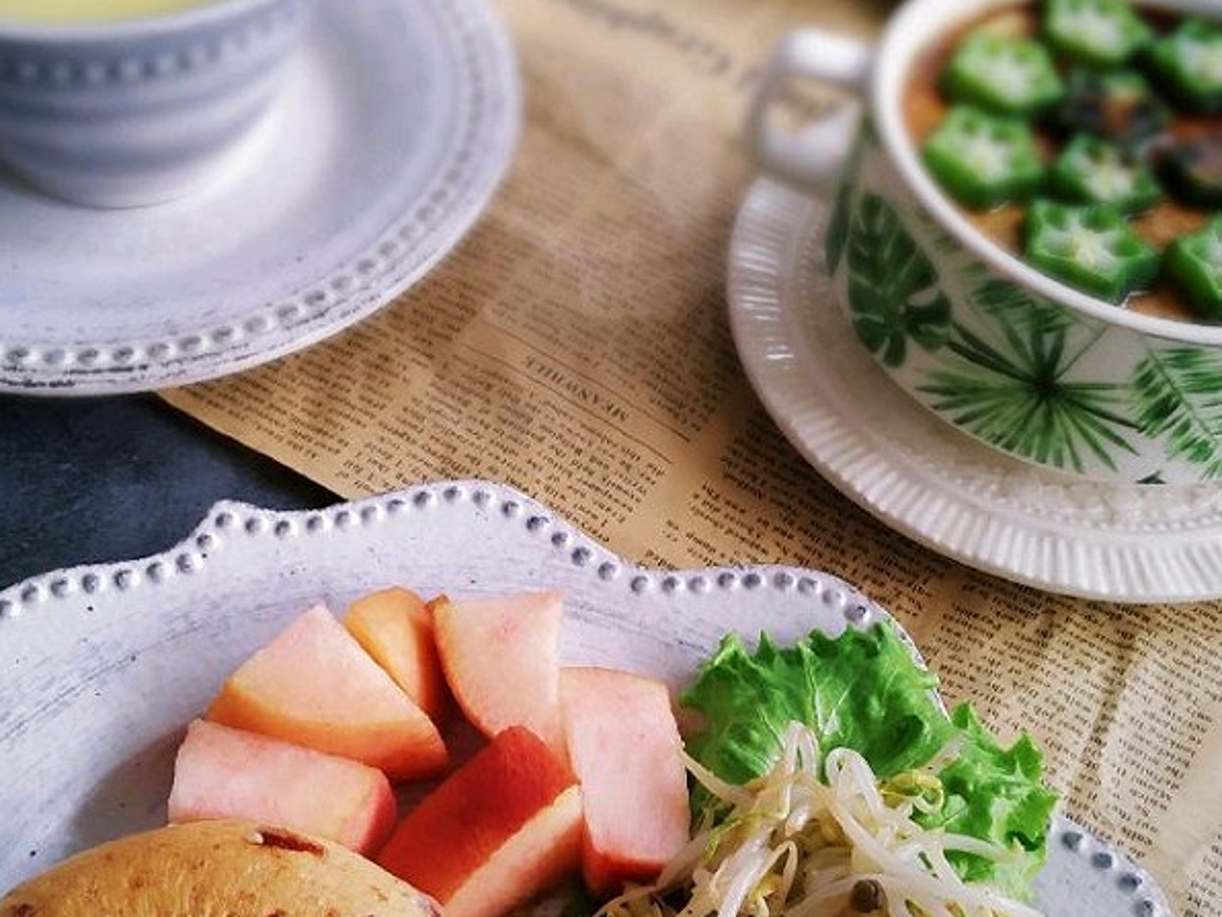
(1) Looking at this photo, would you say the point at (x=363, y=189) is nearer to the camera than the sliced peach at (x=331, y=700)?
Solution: No.
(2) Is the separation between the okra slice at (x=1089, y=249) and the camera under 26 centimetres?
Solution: No.
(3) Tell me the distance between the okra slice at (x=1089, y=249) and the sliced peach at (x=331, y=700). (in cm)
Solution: The distance of the okra slice at (x=1089, y=249) from the sliced peach at (x=331, y=700) is about 15.5 centimetres.
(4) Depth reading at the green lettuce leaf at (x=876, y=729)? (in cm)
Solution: The distance from the camera to the green lettuce leaf at (x=876, y=729) comes out to 40.0 centimetres.
